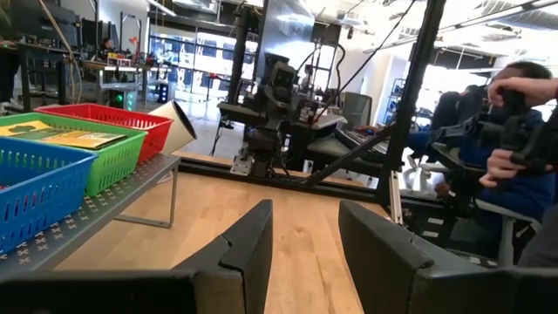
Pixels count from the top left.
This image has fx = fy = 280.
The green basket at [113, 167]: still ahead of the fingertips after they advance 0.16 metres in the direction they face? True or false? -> true
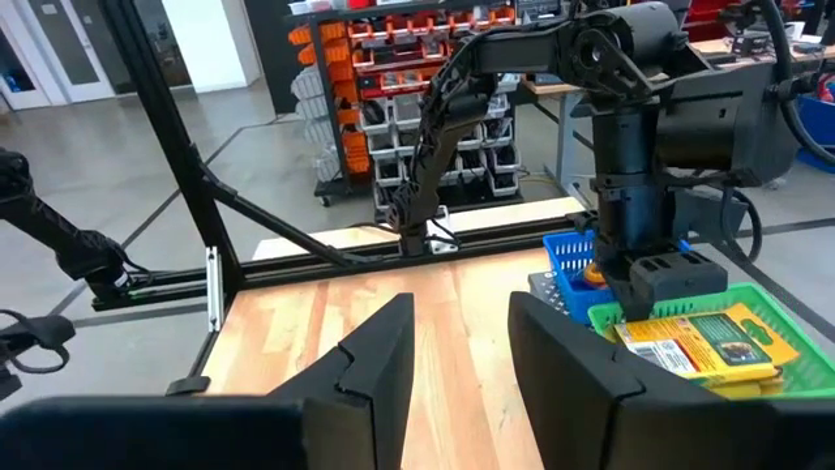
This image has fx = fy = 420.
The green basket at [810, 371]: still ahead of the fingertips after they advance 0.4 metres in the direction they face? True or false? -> false
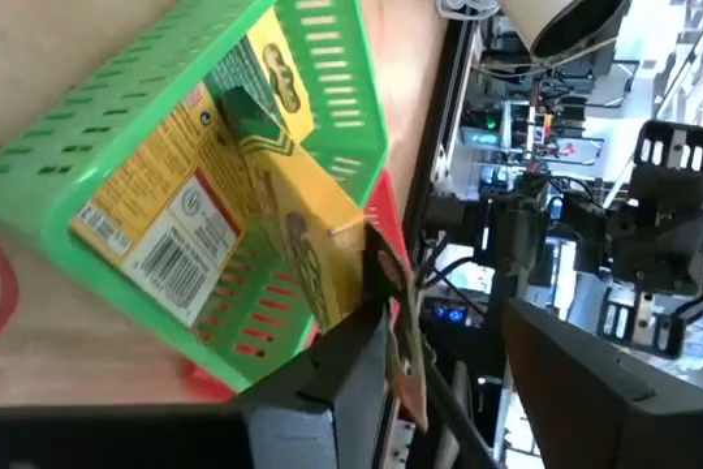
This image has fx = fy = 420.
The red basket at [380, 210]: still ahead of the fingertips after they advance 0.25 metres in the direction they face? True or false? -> false
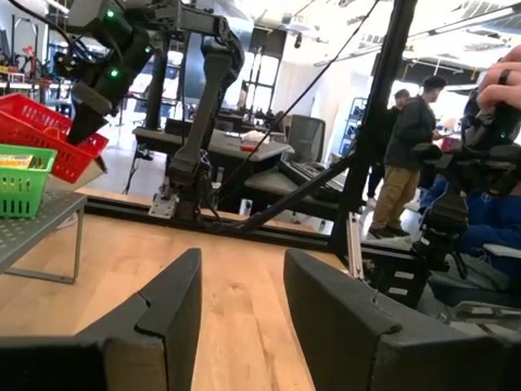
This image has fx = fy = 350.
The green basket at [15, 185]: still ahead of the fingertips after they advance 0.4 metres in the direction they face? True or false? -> false
